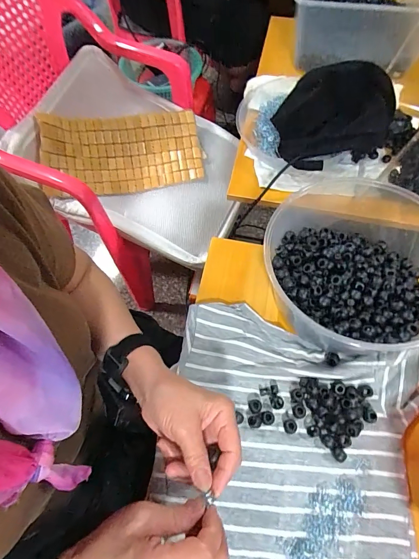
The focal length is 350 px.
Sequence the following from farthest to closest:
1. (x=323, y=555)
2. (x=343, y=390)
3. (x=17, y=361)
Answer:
1. (x=343, y=390)
2. (x=323, y=555)
3. (x=17, y=361)

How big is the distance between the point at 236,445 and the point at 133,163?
0.709m

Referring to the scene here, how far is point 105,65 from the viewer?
87.5cm

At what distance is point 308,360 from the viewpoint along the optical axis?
1.423 ft

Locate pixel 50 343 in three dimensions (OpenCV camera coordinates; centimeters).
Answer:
(-12.2, 4.9, 26.6)

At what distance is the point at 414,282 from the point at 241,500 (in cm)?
33.6

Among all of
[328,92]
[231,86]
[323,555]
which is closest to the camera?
[323,555]

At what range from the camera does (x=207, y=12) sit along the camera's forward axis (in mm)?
999

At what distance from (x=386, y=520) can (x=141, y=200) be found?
2.388 feet

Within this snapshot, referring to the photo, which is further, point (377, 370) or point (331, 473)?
point (377, 370)

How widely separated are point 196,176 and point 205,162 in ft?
0.145

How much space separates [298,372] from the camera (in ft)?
1.379

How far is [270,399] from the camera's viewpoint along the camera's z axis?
0.413m

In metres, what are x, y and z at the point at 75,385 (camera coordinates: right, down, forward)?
(-0.109, 0.087, 0.284)

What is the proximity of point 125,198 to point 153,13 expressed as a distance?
27.82 inches

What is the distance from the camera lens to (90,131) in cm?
82.1

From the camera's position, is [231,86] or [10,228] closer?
[10,228]

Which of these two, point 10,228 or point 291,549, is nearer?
point 10,228

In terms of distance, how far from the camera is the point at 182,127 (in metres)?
0.860

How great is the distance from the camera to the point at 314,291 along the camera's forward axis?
411 mm

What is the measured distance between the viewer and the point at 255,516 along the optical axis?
36.3 cm

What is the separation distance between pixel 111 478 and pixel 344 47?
0.910 m

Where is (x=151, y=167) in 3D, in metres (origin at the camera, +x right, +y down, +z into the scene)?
(-0.140, -0.272, 0.846)
